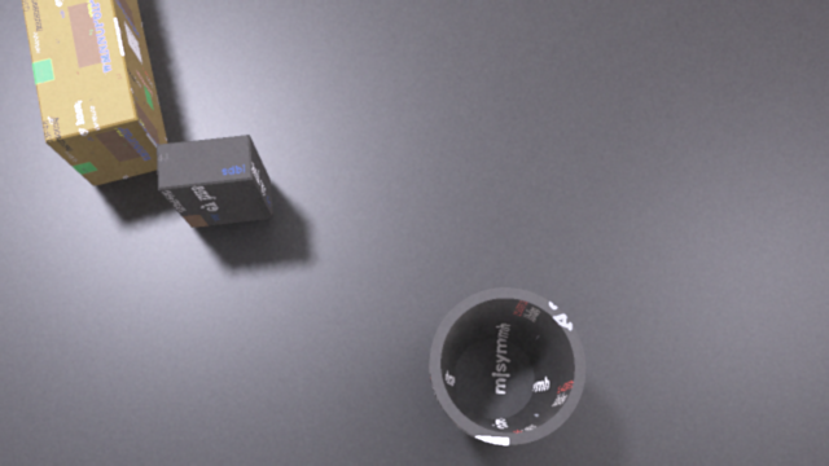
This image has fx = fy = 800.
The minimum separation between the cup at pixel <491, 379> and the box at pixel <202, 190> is 96mm.
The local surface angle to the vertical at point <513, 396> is 90°.
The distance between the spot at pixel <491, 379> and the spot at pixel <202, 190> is 146mm.
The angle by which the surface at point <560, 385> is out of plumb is 7°.
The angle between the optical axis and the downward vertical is 17°.
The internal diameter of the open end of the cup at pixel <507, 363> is 51mm.
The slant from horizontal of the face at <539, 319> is 86°.
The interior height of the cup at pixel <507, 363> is 48mm.
